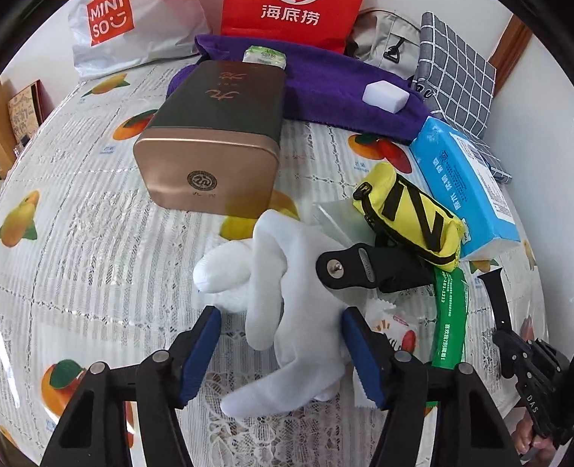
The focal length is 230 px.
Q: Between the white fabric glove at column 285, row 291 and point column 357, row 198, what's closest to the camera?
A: The nearer one is the white fabric glove at column 285, row 291.
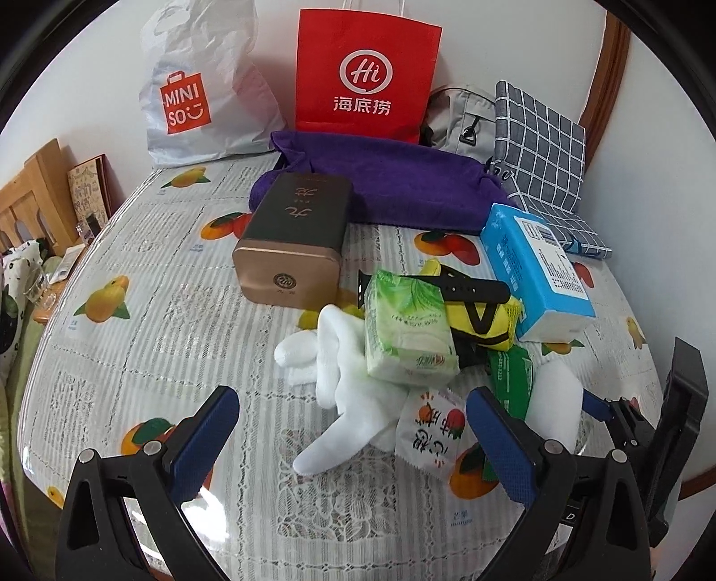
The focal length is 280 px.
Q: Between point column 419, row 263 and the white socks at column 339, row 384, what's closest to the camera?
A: The nearer one is the white socks at column 339, row 384.
